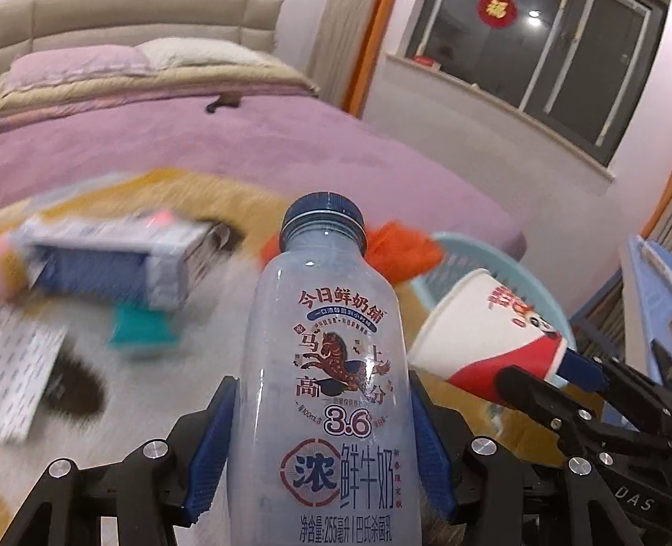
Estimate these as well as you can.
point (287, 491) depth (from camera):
7 centimetres
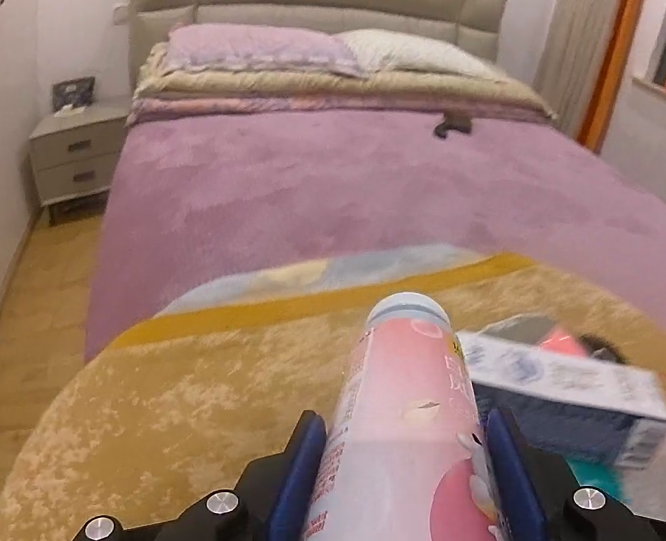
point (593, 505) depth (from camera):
6 centimetres
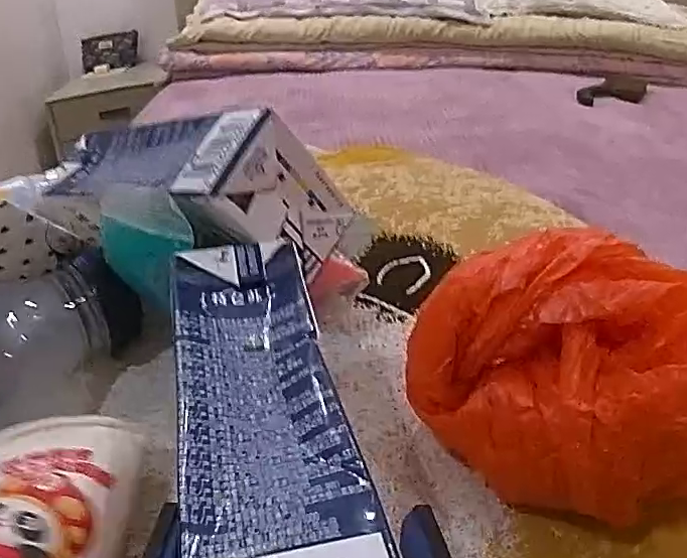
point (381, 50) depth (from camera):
144 centimetres
